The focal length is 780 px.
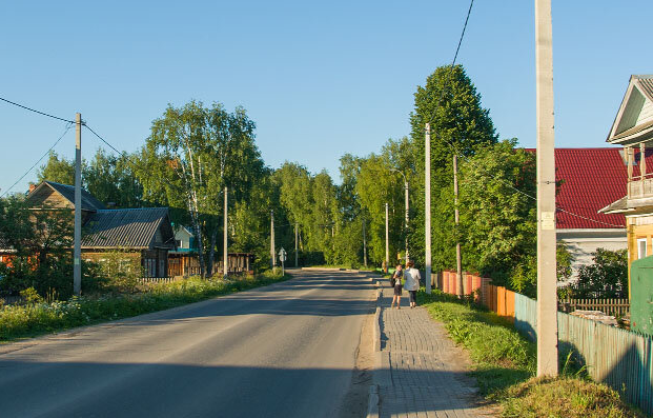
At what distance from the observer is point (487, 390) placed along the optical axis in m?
11.6

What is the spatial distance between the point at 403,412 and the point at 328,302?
25414 millimetres

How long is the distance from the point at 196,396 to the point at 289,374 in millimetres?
3044

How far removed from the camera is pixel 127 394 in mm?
11078

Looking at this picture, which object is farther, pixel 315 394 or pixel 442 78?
pixel 442 78

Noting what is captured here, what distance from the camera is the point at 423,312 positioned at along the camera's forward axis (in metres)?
28.4

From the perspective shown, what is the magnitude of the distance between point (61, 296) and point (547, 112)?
71.2ft

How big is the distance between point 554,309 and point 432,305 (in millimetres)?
17955

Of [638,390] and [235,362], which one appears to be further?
[235,362]

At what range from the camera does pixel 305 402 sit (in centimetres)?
1134

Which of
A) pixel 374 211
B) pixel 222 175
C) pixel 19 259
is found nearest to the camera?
pixel 19 259

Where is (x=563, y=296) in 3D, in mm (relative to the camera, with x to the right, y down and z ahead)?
(9406, 3431, 32809)

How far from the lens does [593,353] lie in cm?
1351

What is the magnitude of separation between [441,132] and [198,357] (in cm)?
3807

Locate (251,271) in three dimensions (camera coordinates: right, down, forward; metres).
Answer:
(-7.06, 5.77, 73.87)

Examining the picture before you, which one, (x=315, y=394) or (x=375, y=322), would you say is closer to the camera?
(x=315, y=394)

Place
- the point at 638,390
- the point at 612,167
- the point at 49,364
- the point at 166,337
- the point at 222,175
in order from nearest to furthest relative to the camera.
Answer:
the point at 638,390
the point at 49,364
the point at 166,337
the point at 612,167
the point at 222,175

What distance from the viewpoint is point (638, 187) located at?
31969 millimetres

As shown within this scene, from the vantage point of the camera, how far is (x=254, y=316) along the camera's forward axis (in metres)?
26.7

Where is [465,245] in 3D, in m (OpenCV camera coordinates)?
(5.82, 1.51, 34.14)

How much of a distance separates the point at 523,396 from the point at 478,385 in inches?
64.5

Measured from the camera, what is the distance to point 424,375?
44.7 feet

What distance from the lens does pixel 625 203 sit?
33308 mm
